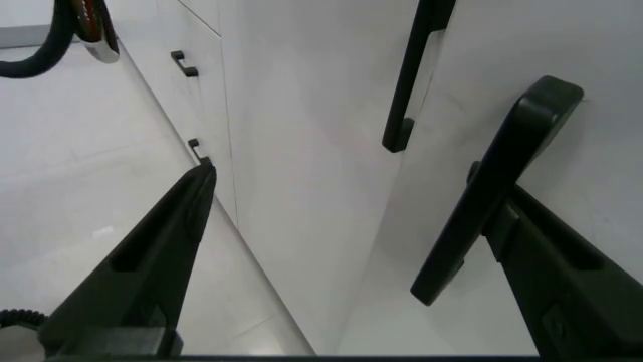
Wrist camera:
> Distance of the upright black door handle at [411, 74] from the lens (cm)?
17.5 cm
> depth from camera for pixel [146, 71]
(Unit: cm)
113.6 cm
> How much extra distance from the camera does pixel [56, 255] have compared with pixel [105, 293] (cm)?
69.8 cm
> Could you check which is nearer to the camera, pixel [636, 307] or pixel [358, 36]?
pixel [636, 307]
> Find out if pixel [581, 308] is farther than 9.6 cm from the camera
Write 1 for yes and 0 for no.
0
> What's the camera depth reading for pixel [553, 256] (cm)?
7.6 cm
